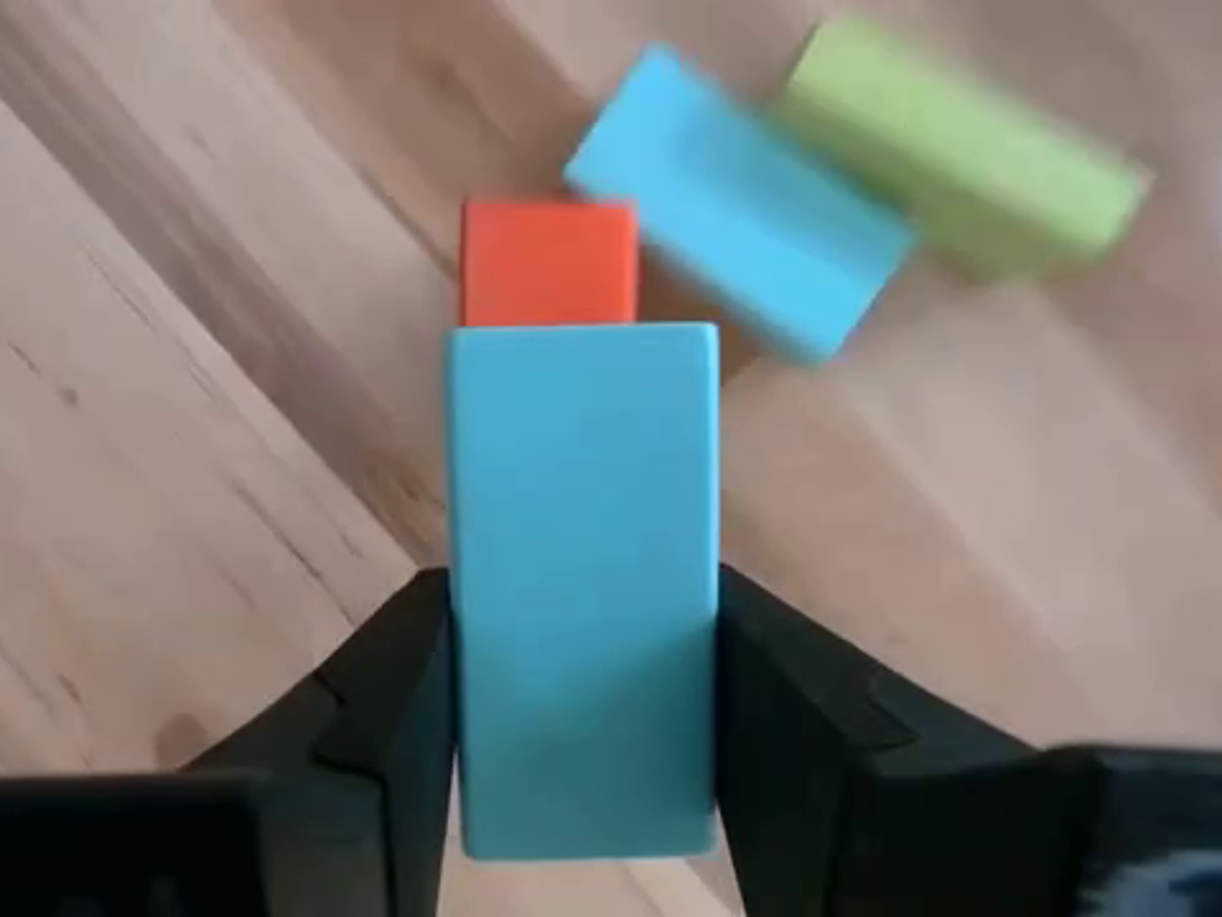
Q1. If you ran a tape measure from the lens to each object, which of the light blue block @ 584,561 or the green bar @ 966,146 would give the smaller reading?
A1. the light blue block

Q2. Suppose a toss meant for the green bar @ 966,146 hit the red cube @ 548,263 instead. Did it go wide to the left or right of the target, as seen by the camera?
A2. left

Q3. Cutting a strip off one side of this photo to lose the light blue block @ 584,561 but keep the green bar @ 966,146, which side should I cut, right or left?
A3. left

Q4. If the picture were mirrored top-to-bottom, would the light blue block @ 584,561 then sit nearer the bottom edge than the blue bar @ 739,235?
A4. no

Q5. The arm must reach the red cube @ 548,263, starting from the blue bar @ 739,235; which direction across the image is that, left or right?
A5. left

